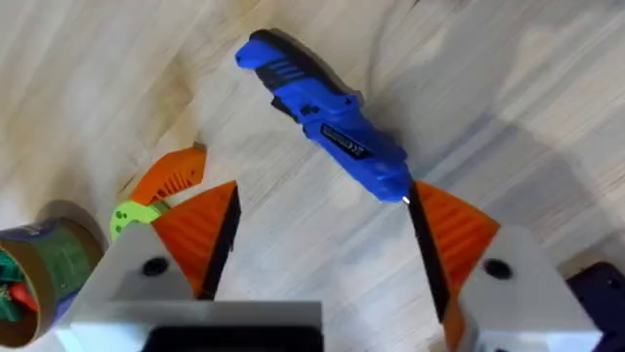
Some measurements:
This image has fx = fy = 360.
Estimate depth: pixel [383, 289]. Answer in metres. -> About 0.378 metres.
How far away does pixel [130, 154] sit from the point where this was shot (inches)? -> About 17.1 inches.
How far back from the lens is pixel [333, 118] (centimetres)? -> About 31.3 centimetres.
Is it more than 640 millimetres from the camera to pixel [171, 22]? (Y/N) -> N.
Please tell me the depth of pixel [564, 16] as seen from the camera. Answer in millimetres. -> About 283 millimetres.
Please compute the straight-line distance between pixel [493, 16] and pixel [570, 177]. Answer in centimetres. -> About 15.2 centimetres.
